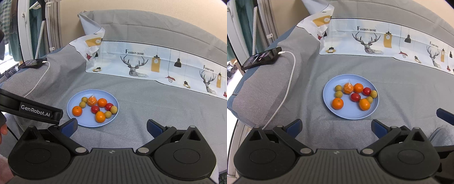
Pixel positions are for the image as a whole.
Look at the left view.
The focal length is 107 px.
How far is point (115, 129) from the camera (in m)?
0.34
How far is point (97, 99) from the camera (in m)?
0.45
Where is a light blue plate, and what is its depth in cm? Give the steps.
Location: (71, 101)
Edges: (67, 113), (118, 103)
Size in the image = √((118 − 67)² + (113 − 103)²) = 52 px
Real size ≈ 19.9 cm
Distance from the camera = focal length × real size ÷ size in the image = 107 × 19.9 ÷ 52 = 40.9 cm
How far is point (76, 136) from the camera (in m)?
0.30
